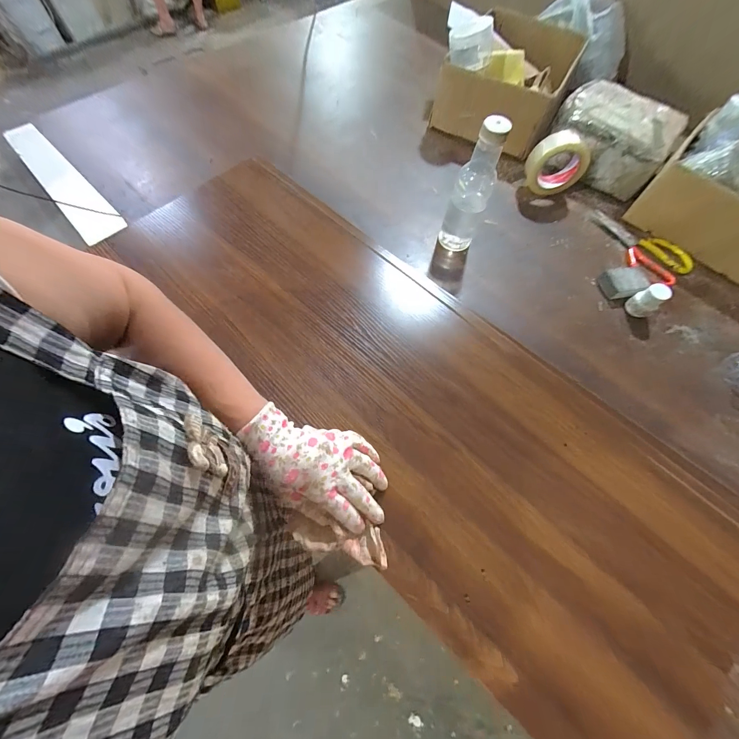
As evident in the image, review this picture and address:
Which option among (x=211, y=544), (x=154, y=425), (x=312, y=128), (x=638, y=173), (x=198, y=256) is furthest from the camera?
(x=312, y=128)

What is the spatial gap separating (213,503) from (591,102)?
935 mm

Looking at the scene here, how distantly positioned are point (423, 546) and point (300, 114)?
3.501 feet

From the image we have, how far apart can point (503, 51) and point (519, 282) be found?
1.500 feet

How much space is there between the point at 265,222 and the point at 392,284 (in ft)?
0.810

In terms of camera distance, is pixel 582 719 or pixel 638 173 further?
pixel 638 173

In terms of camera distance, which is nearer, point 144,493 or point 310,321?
point 144,493

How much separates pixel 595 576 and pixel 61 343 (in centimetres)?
52.7

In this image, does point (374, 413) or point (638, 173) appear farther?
point (638, 173)

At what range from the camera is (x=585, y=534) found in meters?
0.363

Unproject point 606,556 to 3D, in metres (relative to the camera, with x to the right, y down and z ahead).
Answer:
(0.268, 0.212, 0.354)

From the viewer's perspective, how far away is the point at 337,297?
1.577 feet

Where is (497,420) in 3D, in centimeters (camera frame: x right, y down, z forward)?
(16.7, 6.7, 40.8)

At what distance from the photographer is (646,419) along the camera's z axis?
47.4 centimetres

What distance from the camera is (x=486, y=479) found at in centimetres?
38.5

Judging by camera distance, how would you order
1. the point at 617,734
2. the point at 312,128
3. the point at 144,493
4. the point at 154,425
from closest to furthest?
the point at 144,493
the point at 154,425
the point at 617,734
the point at 312,128

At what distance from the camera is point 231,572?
0.803 feet

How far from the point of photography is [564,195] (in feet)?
2.162

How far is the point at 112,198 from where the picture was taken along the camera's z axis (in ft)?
1.980

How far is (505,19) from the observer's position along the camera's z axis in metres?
0.627

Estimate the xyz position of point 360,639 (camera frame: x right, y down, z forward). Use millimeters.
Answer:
(-27, 860, 996)

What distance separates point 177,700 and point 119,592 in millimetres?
87

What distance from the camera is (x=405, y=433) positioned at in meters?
0.408
